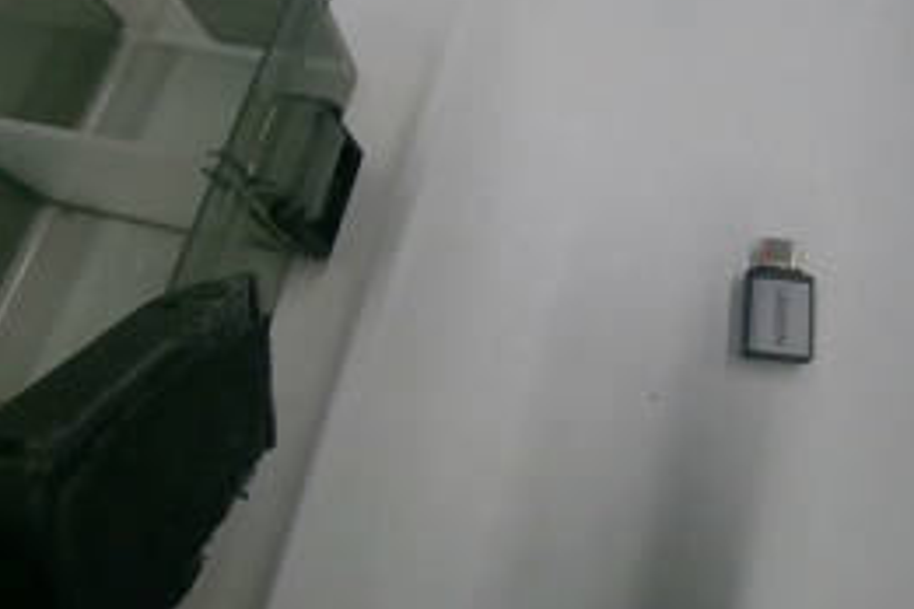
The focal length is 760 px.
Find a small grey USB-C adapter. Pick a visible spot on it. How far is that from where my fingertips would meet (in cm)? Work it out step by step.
Where the fingertips would meet: at (635, 302), depth ≈ 11.4 cm
Small grey USB-C adapter: at (779, 285), depth ≈ 16.2 cm
Ahead = object depth − fingertip depth = 16.2 − 11.4 = 4.8 cm
Right of the fingertips ≈ 3.5 cm
Down from the fingertips ≈ 0.0 cm
Distance = √(ahead² + right² + down²) = √(4.8² + 3.5² + 0.0²) = 5.9 cm
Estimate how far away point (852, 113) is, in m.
0.184
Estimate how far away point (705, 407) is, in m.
0.161
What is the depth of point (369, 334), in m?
0.168
